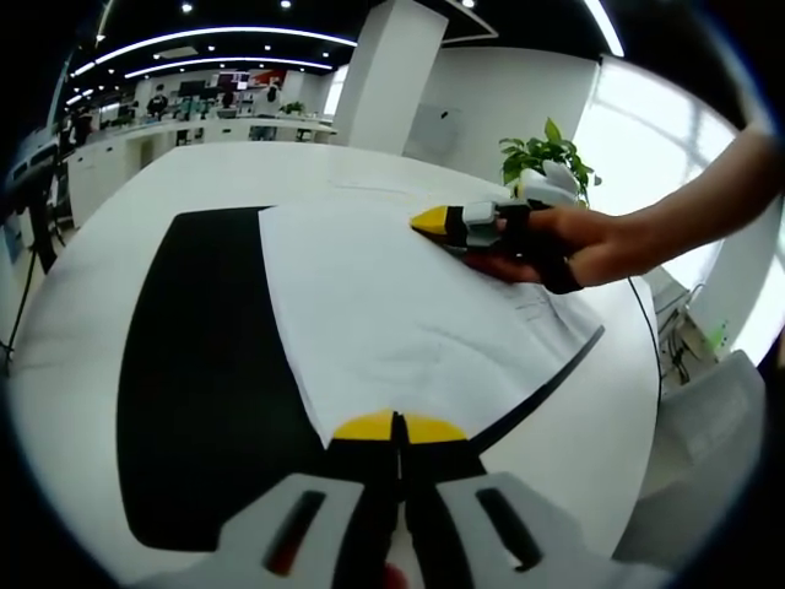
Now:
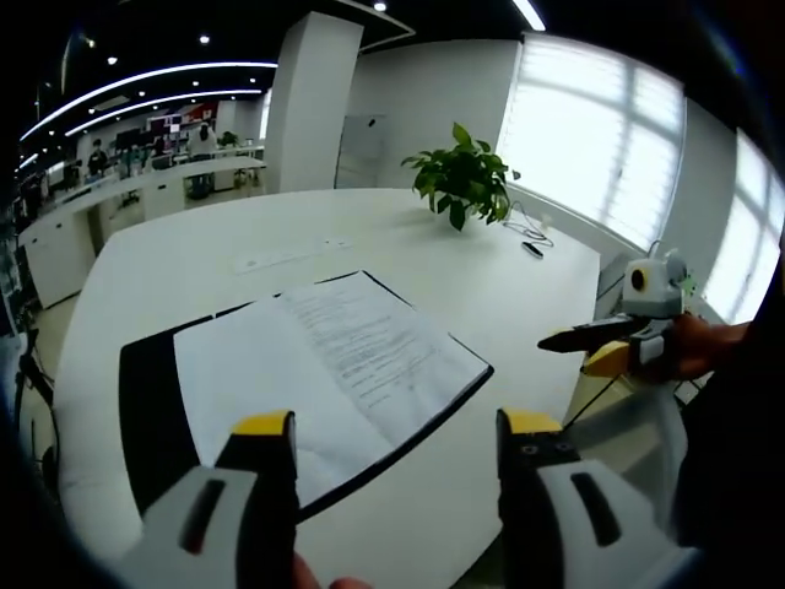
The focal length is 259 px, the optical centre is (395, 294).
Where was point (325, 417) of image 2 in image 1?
[483, 321]
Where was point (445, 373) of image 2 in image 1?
[577, 313]
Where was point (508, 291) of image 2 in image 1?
hidden
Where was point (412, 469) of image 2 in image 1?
[574, 399]
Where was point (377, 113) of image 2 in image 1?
[450, 106]
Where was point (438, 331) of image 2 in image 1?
hidden
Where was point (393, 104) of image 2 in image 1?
[467, 101]
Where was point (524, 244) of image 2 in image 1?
hidden
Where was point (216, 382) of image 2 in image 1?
[320, 258]
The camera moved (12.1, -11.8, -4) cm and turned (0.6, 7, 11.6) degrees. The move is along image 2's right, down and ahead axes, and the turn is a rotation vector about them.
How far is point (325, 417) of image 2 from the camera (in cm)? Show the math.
In image 1: (483, 321)
Lens distortion: too large to triangulate
Depth by eye ~ 24.2 cm
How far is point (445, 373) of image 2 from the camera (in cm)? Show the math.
In image 1: (577, 313)
Lens distortion: too large to triangulate
Depth by eye ~ 31.9 cm
